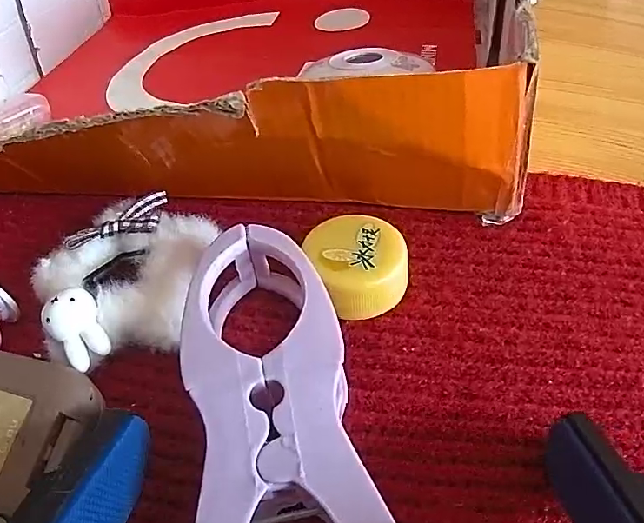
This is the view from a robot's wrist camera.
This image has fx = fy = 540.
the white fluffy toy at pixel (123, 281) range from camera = 15.2 cm
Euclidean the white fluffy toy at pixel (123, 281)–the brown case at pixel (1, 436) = 5.9 cm
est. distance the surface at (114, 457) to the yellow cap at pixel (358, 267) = 7.6 cm
